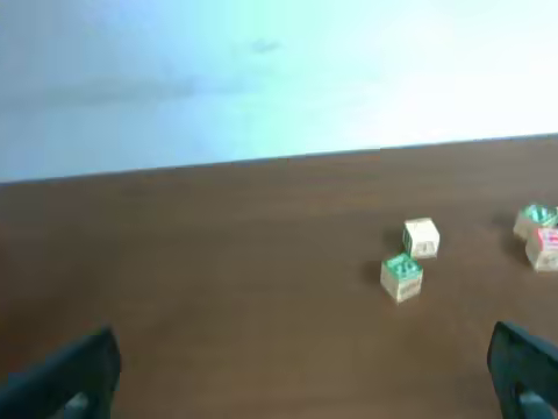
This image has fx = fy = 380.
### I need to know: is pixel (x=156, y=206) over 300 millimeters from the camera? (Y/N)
Y

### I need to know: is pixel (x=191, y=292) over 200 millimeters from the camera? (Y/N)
Y

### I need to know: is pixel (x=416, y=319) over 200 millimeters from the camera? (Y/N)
Y

